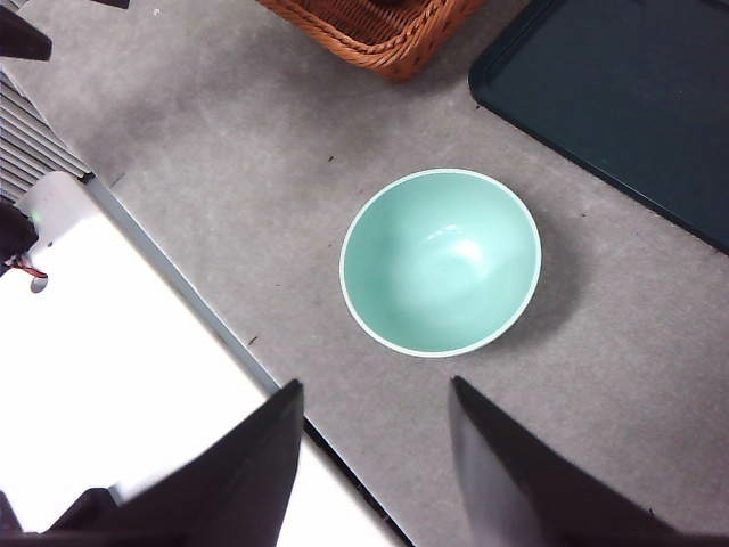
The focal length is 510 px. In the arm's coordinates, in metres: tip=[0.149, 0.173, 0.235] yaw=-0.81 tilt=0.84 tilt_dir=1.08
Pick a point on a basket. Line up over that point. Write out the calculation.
Basket: pixel (373, 31)
Where the gripper would land: (487, 460)
Gap right in the picture ≈ -0.067 m
Gap up in the picture ≈ 0.347 m
Picture right, in the arm's axes = (cos(yaw), sin(yaw)) = (cos(-0.81), sin(-0.81)) = (0.689, -0.724)
Picture up, in the arm's axes = (-sin(yaw), cos(yaw)) = (0.724, 0.689)
Move = gap right × picture right + gap up × picture up = -0.067 × (0.689, -0.724) + 0.347 × (0.724, 0.689) = (0.205, 0.288) m
New position = tip + move = (0.149, 0.173) + (0.205, 0.288) = (0.354, 0.461) m
Distance to move = √(0.205² + 0.288²) = 0.354 m
Already lined up (within 0.02 m)? 0.354 ≥ 0.02, so no
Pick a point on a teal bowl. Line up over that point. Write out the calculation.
Teal bowl: pixel (441, 256)
Where the gripper would land: (487, 460)
Gap right in the picture ≈ -0.020 m
Gap up in the picture ≈ 0.134 m
Picture right, in the arm's axes = (cos(yaw), sin(yaw)) = (cos(-0.81), sin(-0.81)) = (0.689, -0.724)
Picture up, in the arm's axes = (-sin(yaw), cos(yaw)) = (0.724, 0.689)
Move = gap right × picture right + gap up × picture up = -0.020 × (0.689, -0.724) + 0.134 × (0.724, 0.689) = (0.083, 0.107) m
New position = tip + move = (0.149, 0.173) + (0.083, 0.107) = (0.232, 0.280) m
Distance to move = √(0.083² + 0.107²) = 0.135 m
Already lined up (within 0.02 m)? 0.135 ≥ 0.02, so no
